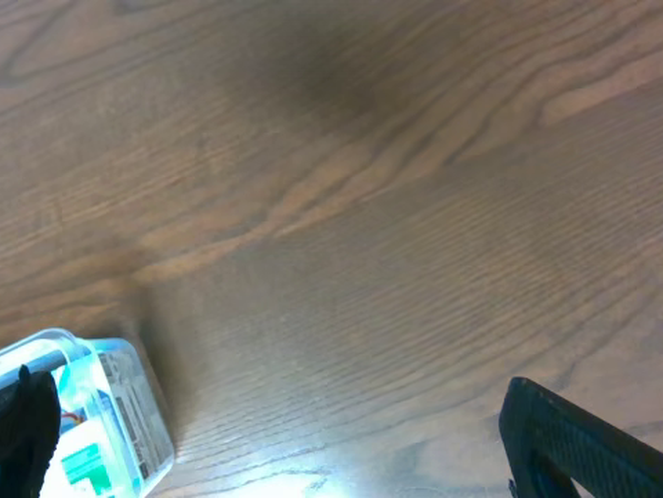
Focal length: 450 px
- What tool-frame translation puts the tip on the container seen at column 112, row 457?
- The arm brings its fingertips to the container by translating the gripper 11 cm left, 18 cm down and 14 cm forward.
